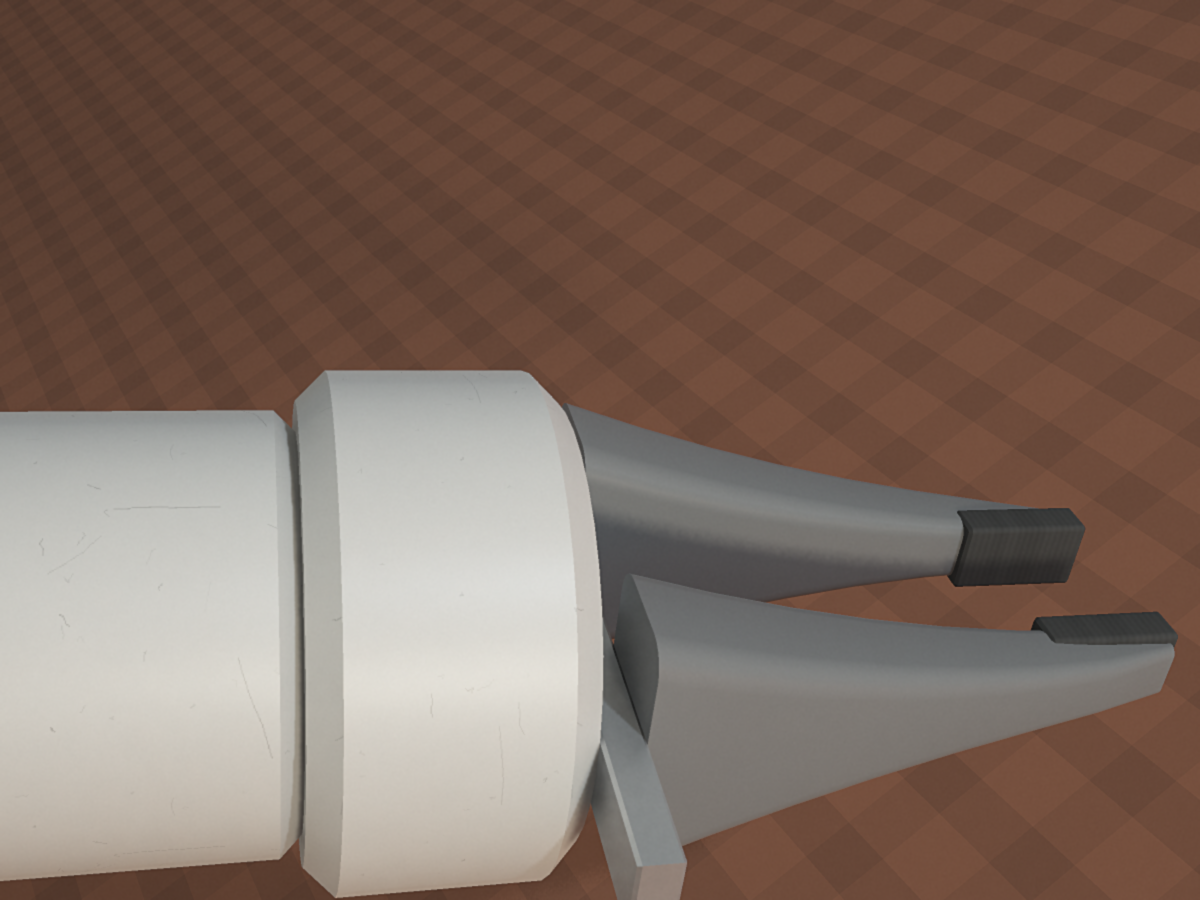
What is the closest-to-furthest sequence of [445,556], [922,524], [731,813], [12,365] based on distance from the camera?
[445,556], [731,813], [922,524], [12,365]

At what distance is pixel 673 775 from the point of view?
0.186 meters

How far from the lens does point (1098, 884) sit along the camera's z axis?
0.978 feet

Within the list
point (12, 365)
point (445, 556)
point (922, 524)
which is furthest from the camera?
point (12, 365)

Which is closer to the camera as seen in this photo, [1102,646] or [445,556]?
[445,556]

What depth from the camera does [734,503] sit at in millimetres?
223

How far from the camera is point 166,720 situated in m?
0.168

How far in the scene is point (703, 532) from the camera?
22.4 centimetres

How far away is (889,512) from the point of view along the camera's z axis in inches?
9.15

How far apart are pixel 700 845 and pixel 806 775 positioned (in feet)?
0.505

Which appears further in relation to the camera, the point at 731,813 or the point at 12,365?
the point at 12,365

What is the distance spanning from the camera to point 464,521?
174 millimetres

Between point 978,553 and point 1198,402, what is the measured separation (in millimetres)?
173

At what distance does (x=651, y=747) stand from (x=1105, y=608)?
19.9cm

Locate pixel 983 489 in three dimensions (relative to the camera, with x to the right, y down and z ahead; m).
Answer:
(0.103, 0.011, 0.384)

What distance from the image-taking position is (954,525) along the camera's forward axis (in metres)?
0.235

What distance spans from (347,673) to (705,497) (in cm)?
7.3

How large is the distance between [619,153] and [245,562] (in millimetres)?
430

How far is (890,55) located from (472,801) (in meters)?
0.444

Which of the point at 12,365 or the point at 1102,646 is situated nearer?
the point at 1102,646

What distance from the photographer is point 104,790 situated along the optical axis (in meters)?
0.169

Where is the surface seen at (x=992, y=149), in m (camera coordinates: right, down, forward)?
(0.134, -0.102, 0.487)

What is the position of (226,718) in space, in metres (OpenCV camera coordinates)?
(-0.044, 0.032, 0.170)
